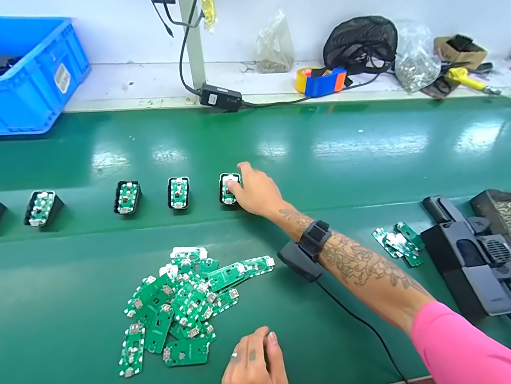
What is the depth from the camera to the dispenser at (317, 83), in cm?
75.9
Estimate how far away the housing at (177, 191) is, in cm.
49.3
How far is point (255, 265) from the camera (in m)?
0.421
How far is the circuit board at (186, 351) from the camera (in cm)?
34.6
